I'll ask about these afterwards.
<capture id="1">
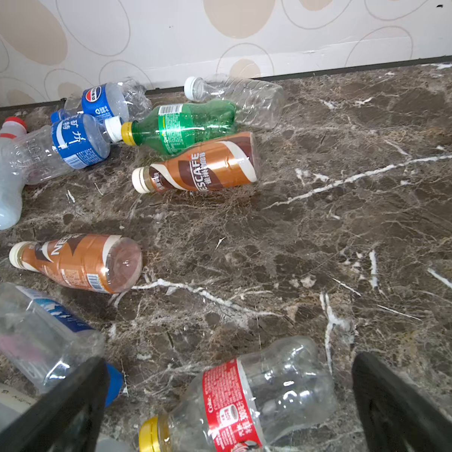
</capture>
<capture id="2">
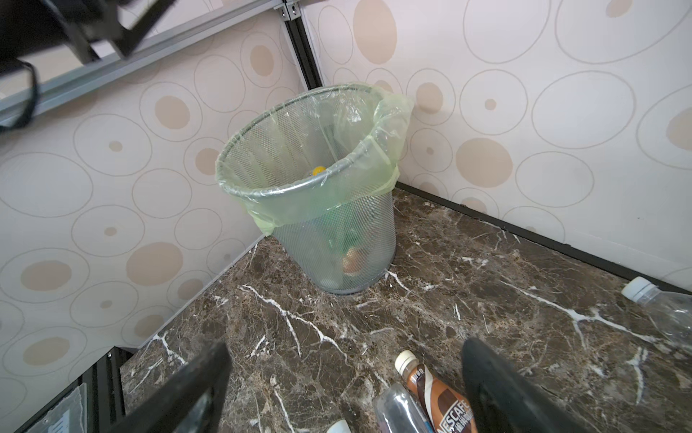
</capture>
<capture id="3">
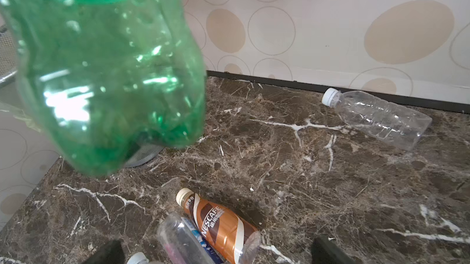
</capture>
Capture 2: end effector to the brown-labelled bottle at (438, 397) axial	0.110 m
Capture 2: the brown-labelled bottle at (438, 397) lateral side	Right
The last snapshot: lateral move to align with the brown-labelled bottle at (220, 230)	Right: 0.008 m
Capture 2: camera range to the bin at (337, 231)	0.346 m
